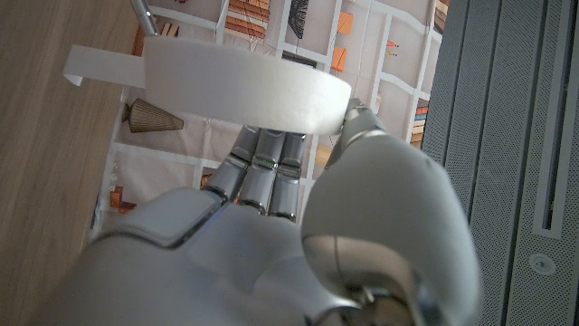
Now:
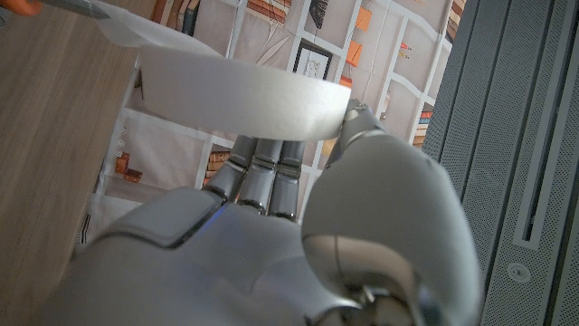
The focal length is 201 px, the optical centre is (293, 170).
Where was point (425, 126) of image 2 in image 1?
[422, 122]
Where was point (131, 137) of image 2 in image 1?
[123, 170]
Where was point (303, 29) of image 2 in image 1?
[284, 41]
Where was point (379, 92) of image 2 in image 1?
[369, 94]
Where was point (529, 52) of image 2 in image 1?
[530, 30]
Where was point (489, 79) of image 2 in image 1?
[490, 62]
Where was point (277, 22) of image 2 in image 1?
[256, 38]
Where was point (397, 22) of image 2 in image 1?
[381, 20]
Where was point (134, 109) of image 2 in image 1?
[123, 142]
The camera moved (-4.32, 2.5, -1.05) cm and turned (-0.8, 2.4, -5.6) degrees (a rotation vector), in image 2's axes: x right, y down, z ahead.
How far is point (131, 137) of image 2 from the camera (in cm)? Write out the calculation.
Same point in image 1: (123, 170)
Lens distortion: small
Corrected for the turn = (123, 170) rotated by (0.8, -2.4, 5.6) degrees = (109, 149)
Shift in x = 109 - 131 = -22 px
Pixels from centre = 109 - 293 = -184 px
Depth = (focal length · move right - pixels from centre · move ahead) / shift = (201 · (-4.32) - (-184) · (-1.05)) / (-22) = (-868.32 - 193.2) / (-22) = -1061.52 / (-22) = 48.3 cm
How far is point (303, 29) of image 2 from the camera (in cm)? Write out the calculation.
Same point in image 1: (284, 41)
Lens distortion: small, but non-square pixels can throw off triangulation
Estimated depth ≈ 55.0 cm
